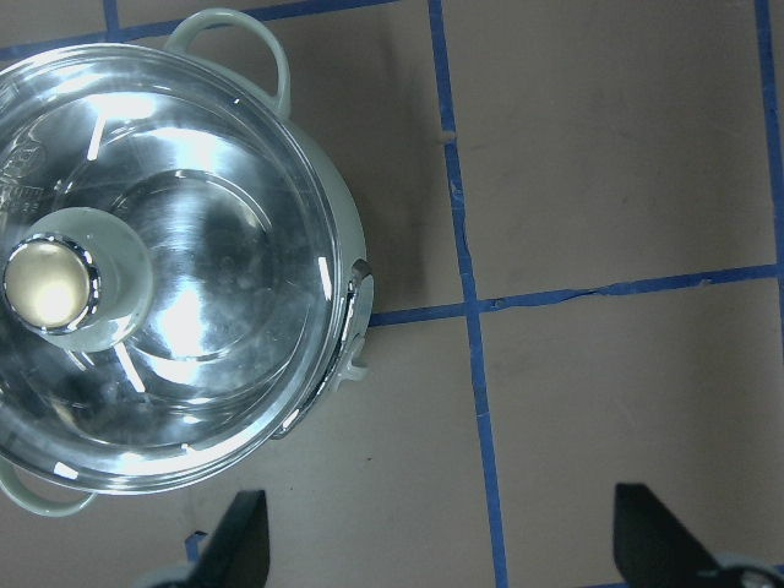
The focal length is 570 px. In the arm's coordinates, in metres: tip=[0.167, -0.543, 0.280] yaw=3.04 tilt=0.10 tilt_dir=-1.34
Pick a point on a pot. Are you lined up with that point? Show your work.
Pot: pixel (189, 281)
Going straight down, the gripper lands at: (423, 362)
Error right in the picture ≈ -0.140 m
Error up in the picture ≈ 0.065 m
Picture right, in the arm's axes = (cos(yaw), sin(yaw)) = (cos(3.04), sin(3.04)) = (-0.995, 0.101)
Picture up, in the arm's axes = (-sin(yaw), cos(yaw)) = (-0.101, -0.995)
Move = error right × picture right + error up × picture up = -0.140 × (-0.995, 0.101) + 0.065 × (-0.101, -0.995) = (0.133, -0.079) m
Goal = tip + move = (0.167, -0.543) + (0.133, -0.079) = (0.300, -0.622) m
Distance to move = √(0.133² + (-0.079)²) = 0.155 m
Lined up (within 0.02 m)? 0.155 ≥ 0.02, so no
